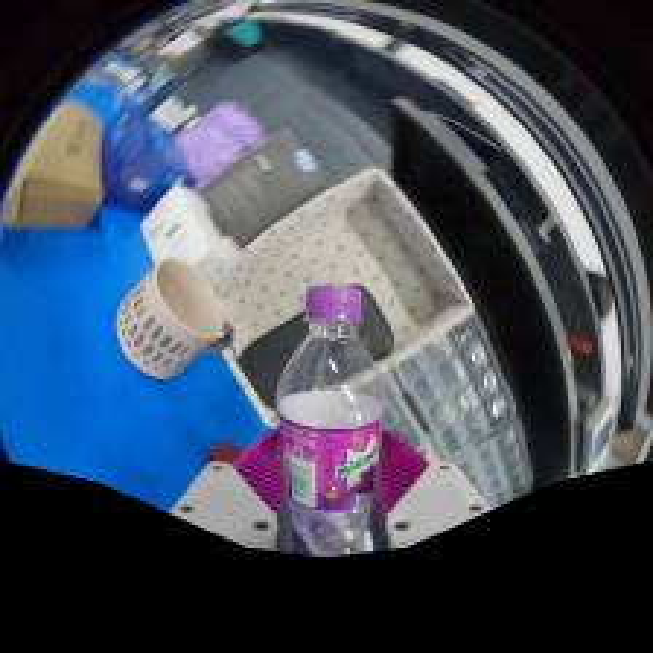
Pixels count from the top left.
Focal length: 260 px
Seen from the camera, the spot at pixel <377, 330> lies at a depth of 32.2 centimetres.
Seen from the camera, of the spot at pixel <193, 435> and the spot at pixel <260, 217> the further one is the spot at pixel <260, 217>.
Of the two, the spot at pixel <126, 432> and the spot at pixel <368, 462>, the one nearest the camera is the spot at pixel <368, 462>.
